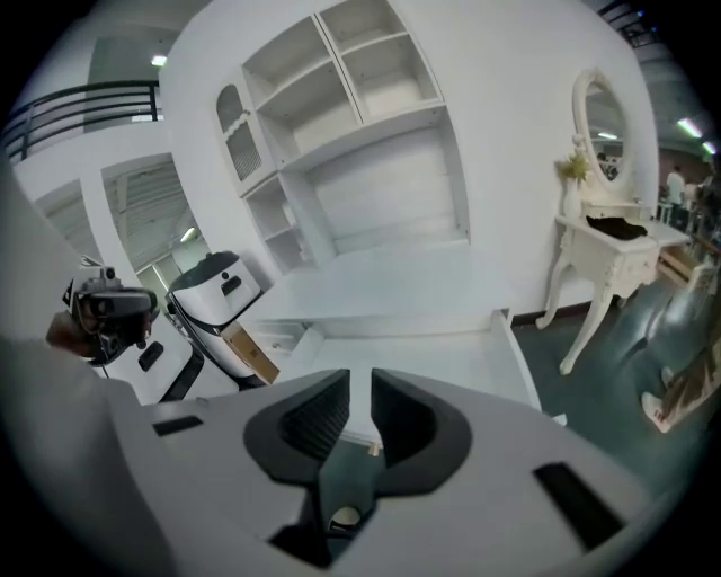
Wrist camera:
Depth to the spot at (465, 317), please. In inches, please. Answer: About 15.9 inches.
Tell me how far it is between the spot at (312, 404) and the spot at (227, 337). In inches, please. Answer: About 38.9 inches.
The spot at (475, 258) is how far from the camera, in inches? Answer: About 19.2 inches.
Is the separation between the spot at (236, 219) and the camera under 78 inches? Answer: Yes.
In terms of distance to the camera, which is greater: the spot at (312, 404) or the spot at (227, 337)? Answer: The spot at (227, 337).
For this image, determine the depth of the spot at (380, 335). In inches, please. Answer: About 20.6 inches.
What's the camera's distance to the spot at (238, 177), in inches? Answer: About 25.6 inches.
